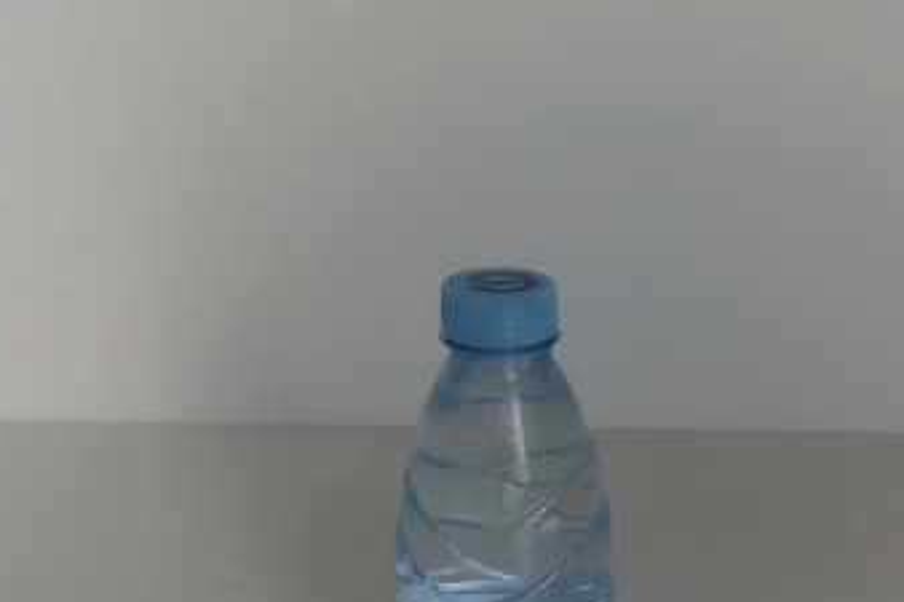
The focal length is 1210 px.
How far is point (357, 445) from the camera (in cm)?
63.9
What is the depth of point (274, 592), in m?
0.502
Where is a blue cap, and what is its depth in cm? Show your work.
Position in the image: (498, 298)
Edges: (442, 309), (554, 309)
Apparent span = 554 − 442 = 112 px
Actual span ≈ 3.0 cm
Distance from the camera = focal length × actual span / apparent span = 1210 × 3.0 / 112 = 32.4 cm
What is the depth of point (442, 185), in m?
0.607
